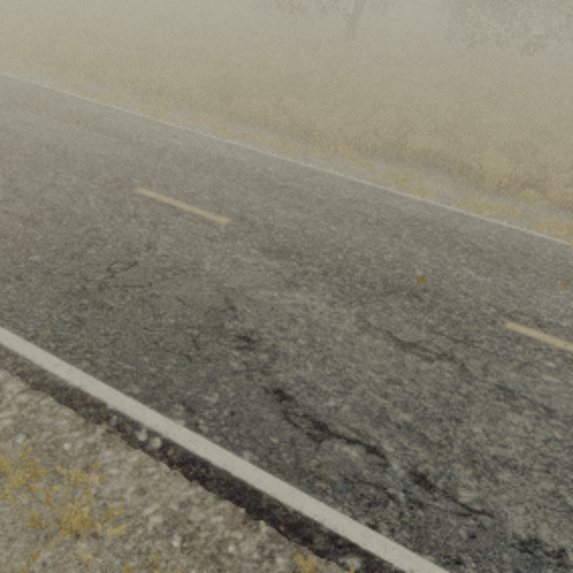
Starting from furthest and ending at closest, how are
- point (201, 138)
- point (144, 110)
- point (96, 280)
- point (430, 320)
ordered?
point (144, 110) > point (201, 138) > point (430, 320) > point (96, 280)

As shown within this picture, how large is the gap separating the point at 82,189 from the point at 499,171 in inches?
288

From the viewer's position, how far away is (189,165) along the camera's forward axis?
1030 cm

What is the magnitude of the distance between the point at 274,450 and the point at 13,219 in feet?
15.0

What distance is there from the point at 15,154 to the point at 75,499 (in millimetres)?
6845

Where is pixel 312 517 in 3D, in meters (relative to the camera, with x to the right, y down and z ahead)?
(0.16, 1.60, 4.41)

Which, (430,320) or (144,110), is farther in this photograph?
(144,110)

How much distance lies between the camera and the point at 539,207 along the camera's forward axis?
1223 centimetres

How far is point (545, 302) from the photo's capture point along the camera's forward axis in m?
7.98

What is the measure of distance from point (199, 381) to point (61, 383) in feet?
3.81

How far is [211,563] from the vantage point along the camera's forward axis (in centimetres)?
404

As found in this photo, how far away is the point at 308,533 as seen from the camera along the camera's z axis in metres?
4.34

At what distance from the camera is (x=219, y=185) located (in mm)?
9671

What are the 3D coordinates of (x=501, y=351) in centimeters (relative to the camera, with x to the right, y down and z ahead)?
(204, 67, 675)

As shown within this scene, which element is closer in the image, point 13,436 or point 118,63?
point 13,436

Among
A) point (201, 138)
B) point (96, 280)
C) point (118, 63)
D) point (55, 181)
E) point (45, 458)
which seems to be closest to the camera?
point (45, 458)

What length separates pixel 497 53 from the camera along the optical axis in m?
29.1

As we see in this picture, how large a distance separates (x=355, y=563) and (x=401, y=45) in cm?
2609

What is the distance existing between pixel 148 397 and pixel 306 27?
2663 centimetres

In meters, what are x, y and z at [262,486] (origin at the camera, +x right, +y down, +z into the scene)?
(-0.19, 1.45, 4.56)

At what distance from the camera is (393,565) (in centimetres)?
420

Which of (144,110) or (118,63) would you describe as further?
(118,63)

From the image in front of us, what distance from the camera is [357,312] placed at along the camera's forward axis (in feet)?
22.7
